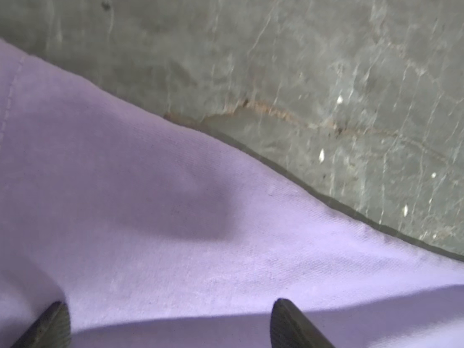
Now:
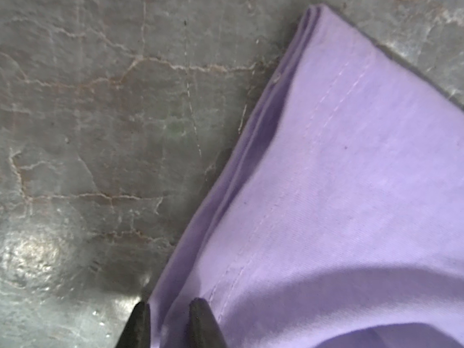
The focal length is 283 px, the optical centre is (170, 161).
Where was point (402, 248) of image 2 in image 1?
out of view
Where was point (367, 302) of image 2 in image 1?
out of view
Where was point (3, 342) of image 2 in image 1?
out of view
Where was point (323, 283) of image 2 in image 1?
out of view
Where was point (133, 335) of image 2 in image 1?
on the gripper
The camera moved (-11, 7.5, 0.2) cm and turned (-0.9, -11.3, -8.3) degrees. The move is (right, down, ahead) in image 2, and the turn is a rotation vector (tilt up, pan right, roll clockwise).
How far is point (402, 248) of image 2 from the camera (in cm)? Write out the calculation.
Same point in image 1: out of view, so can't triangulate
Depth ~ 10.7 cm
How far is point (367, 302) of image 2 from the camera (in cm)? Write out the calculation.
Same point in image 1: out of view, so can't triangulate
Depth ~ 10.5 cm
